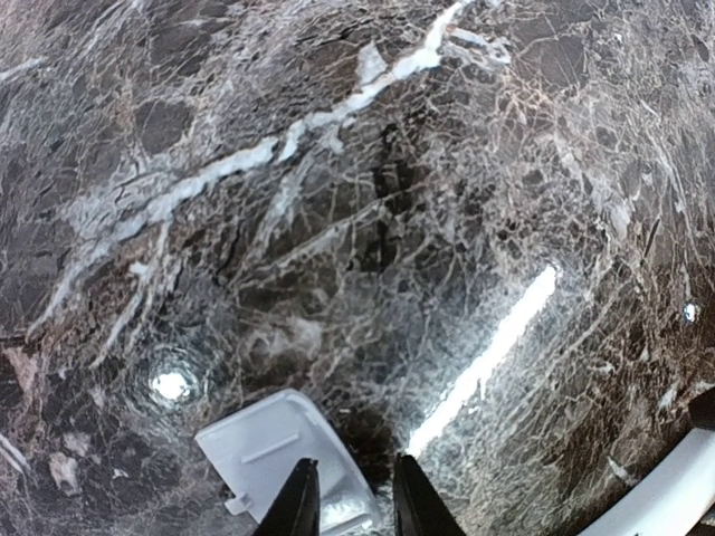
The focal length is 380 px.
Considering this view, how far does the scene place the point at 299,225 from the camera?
0.312 ft

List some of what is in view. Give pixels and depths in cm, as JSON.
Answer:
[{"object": "small white cover", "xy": [274, 452], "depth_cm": 9.4}]

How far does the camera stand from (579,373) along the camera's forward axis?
0.106m

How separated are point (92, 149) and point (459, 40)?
0.368ft

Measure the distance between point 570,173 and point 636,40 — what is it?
0.273 feet

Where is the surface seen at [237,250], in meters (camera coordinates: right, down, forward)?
(-0.028, -0.005, 0.093)

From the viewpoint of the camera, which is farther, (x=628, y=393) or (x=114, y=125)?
(x=628, y=393)

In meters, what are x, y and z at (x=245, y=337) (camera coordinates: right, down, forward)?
(-0.026, 0.017, 0.094)

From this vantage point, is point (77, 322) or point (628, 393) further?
point (628, 393)

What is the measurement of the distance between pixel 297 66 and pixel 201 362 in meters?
0.083

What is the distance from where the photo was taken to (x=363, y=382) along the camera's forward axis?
0.321ft

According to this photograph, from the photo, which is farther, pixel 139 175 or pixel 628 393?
pixel 628 393

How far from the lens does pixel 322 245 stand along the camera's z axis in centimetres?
9.6

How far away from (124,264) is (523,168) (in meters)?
0.115

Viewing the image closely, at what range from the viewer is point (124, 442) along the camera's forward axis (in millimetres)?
90

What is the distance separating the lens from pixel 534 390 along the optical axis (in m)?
0.104

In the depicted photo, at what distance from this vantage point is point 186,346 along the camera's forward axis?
3.63 inches

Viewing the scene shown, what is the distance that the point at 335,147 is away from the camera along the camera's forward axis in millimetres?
96
